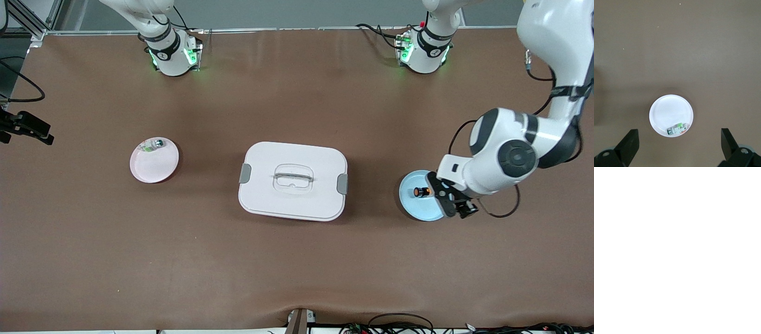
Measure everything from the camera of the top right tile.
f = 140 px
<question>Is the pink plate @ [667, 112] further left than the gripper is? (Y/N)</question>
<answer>Y</answer>
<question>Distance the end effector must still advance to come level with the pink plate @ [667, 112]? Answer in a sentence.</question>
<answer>To be level with the pink plate @ [667, 112], the gripper must still advance 42.5 cm.</answer>
